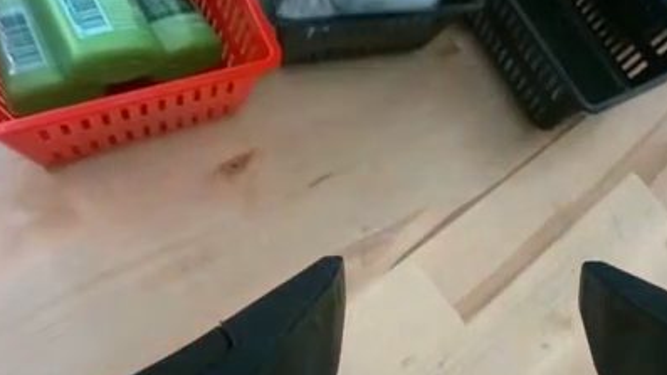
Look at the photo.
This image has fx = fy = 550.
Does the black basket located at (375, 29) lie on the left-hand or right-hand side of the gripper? left
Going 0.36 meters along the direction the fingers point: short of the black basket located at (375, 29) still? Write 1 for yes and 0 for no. 0
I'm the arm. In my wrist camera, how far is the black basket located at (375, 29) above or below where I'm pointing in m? up: 0.036 meters
